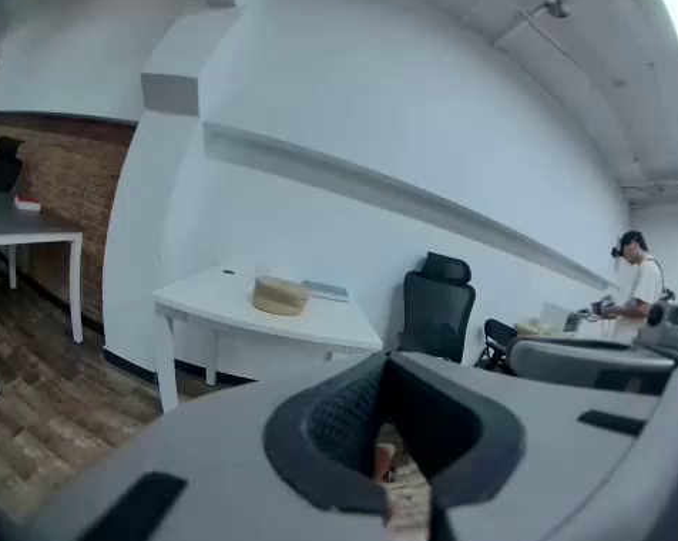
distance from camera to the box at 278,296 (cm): 78.8
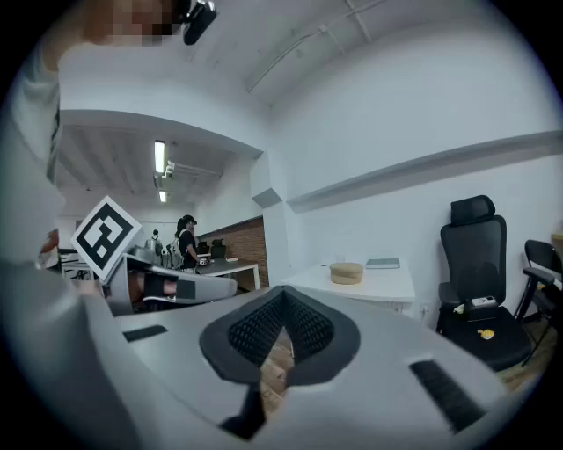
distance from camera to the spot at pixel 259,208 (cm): 201.7
